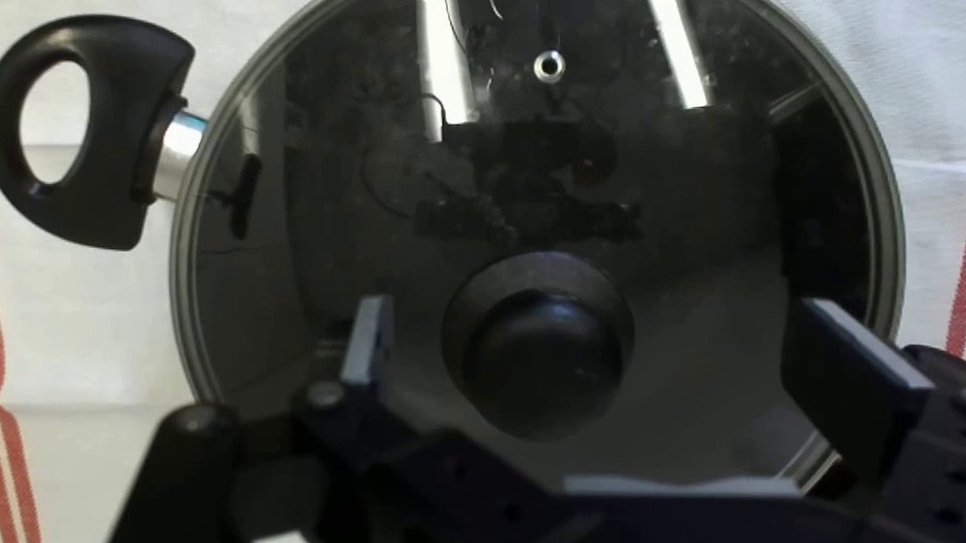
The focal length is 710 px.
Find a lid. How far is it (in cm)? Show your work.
Pixel: (542, 141)
Endpoints: (210, 123), (900, 282)
Span in the image = √((900 − 210)² + (282 − 123)²) = 708 px
True span ≈ 23.9 cm
Distance = focal length × true span / span in the image = 710 × 23.9 / 708 = 24.0 cm
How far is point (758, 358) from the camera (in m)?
0.245
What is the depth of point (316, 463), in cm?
11.3
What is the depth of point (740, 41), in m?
0.219
